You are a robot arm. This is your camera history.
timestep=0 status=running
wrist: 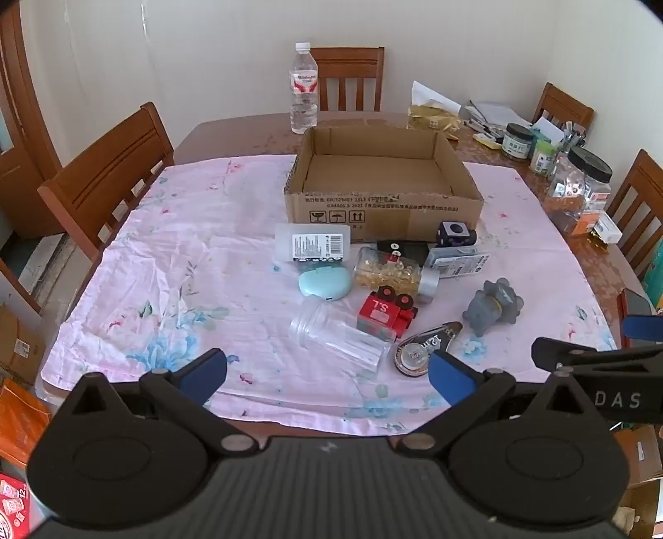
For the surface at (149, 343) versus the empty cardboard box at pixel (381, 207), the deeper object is the empty cardboard box at pixel (381, 207).
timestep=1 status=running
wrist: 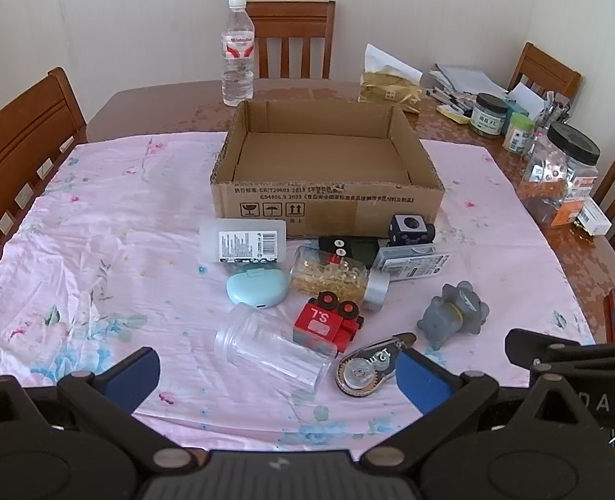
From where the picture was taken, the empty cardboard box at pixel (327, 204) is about 37.7 cm away.
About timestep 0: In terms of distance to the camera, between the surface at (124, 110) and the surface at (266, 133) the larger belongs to the surface at (124, 110).
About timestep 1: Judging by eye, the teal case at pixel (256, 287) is 33.6 cm from the camera.
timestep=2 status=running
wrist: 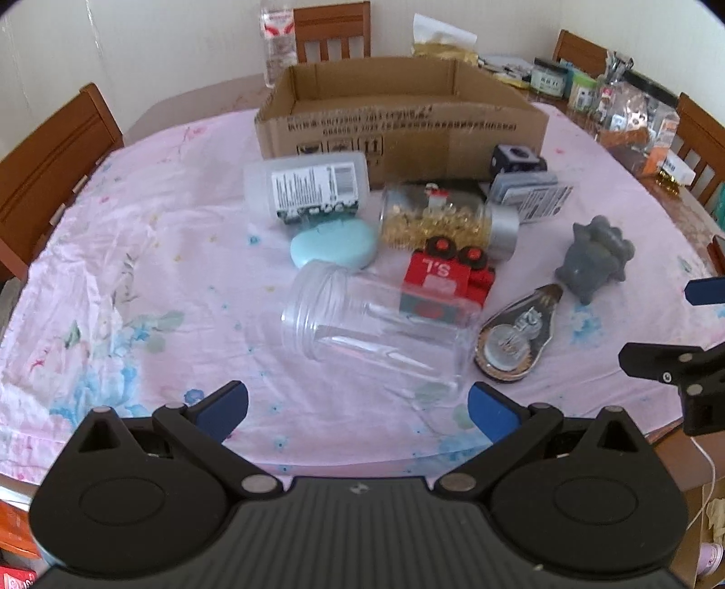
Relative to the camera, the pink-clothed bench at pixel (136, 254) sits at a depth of 24.4 cm.
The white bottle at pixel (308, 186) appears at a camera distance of 20.5 cm.
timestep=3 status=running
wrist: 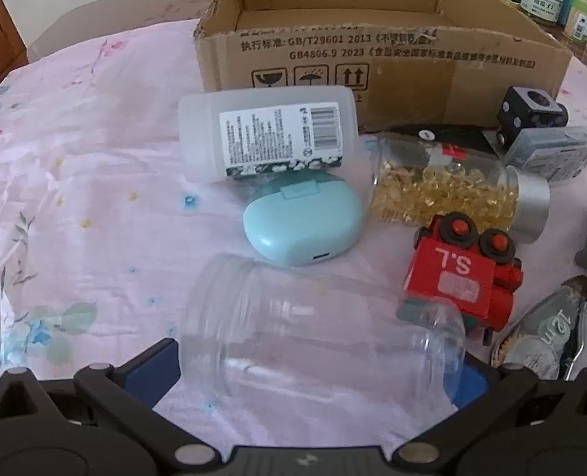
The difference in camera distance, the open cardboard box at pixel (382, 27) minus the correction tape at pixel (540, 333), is 3.9 cm.
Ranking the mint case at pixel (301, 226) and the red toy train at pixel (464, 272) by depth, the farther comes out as the mint case.
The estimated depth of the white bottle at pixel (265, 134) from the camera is 16.4 cm.
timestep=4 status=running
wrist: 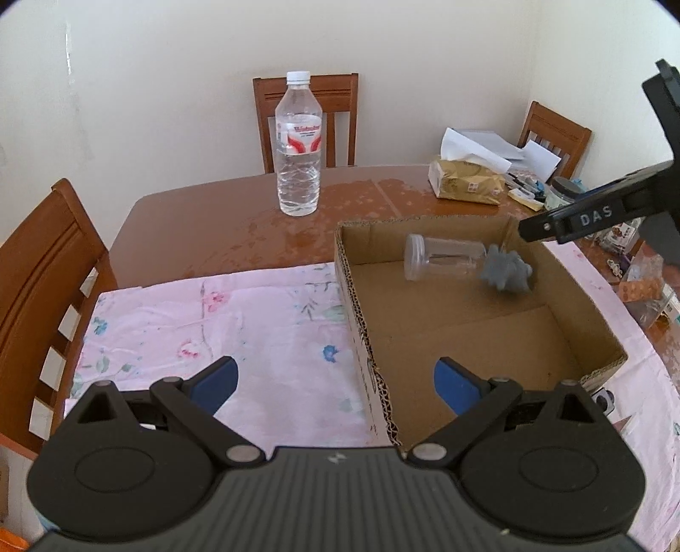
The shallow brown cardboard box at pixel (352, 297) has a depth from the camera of 26.0 cm.
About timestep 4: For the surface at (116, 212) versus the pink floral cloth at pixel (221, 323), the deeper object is the surface at (116, 212).
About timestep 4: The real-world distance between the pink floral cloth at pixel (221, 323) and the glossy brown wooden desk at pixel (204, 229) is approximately 20.2 cm.
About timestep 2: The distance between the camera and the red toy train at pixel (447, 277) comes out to 18.5 cm.
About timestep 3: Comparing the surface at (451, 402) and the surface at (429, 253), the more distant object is the surface at (429, 253).
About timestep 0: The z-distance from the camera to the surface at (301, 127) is 65.3 cm.
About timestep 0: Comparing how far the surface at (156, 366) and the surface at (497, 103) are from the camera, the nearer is the surface at (156, 366).
